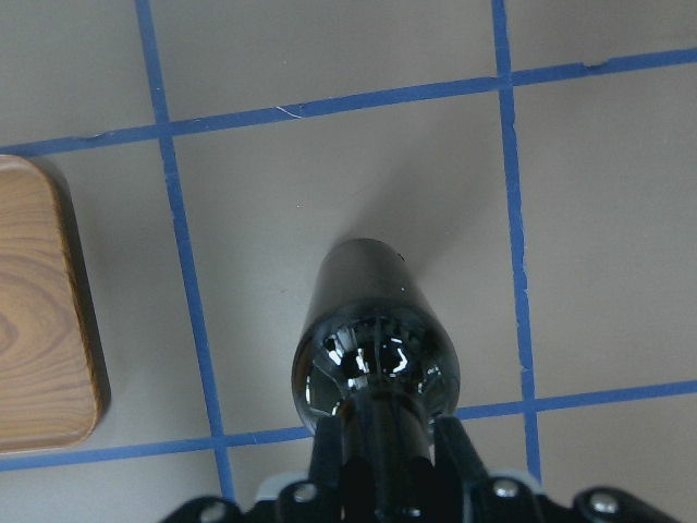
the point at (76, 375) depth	0.391 m.
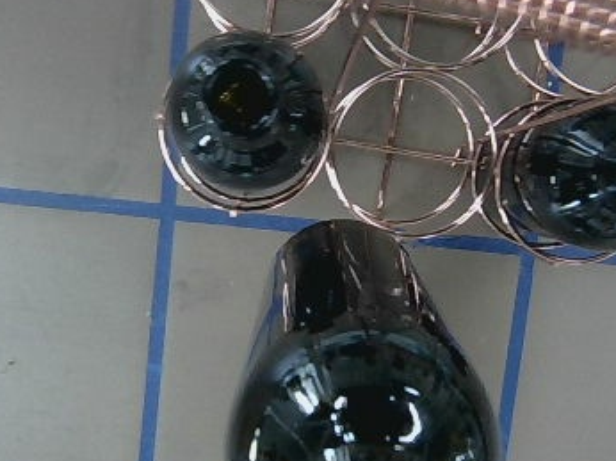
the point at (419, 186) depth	0.537 m.
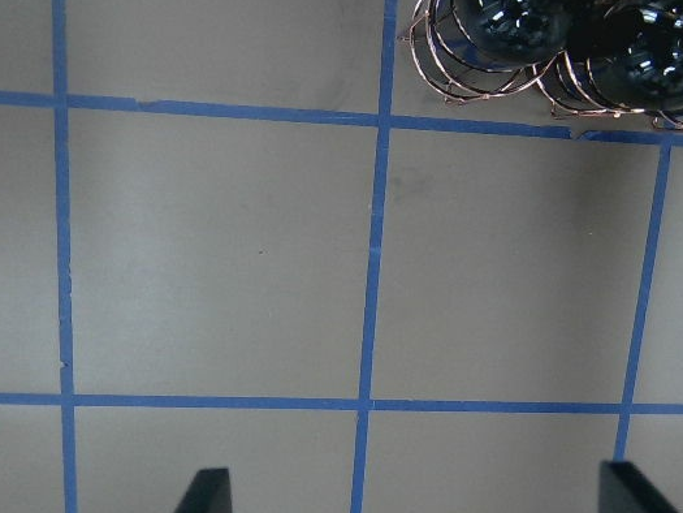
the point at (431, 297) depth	0.507 m.
